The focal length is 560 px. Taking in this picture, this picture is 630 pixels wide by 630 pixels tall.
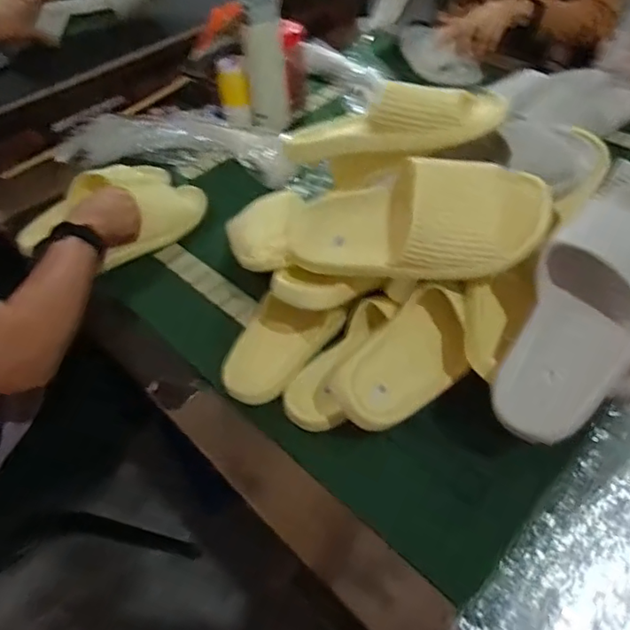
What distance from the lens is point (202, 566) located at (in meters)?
1.100

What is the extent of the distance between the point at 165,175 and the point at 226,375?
38.2 cm

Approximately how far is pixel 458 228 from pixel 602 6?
0.826 metres

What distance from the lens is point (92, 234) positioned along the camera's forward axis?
0.704 meters

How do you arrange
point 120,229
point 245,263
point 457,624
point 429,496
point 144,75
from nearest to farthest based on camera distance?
point 457,624 < point 429,496 < point 245,263 < point 120,229 < point 144,75

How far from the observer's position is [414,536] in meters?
0.545

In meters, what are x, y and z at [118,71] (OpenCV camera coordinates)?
(-0.352, -0.436, 1.019)

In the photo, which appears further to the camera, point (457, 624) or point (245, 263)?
point (245, 263)

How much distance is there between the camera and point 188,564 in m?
1.106

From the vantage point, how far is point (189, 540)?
3.639 ft

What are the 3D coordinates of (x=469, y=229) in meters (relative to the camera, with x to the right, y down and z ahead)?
(0.143, -0.080, 0.519)

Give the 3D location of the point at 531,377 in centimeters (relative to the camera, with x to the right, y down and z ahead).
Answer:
(19.4, 5.6, 49.6)

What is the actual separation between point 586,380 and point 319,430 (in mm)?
258

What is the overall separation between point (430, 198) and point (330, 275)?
13.3 centimetres

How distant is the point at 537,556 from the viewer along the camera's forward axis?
0.482 m

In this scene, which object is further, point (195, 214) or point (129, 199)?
point (195, 214)

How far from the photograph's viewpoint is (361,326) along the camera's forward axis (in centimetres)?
63.7

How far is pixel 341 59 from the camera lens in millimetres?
1065

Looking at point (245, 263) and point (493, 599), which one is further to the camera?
point (245, 263)

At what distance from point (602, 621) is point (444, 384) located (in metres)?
0.242

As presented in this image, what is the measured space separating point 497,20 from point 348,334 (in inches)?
27.73

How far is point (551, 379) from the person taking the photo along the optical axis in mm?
488

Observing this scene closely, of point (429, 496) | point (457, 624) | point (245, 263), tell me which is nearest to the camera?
point (457, 624)
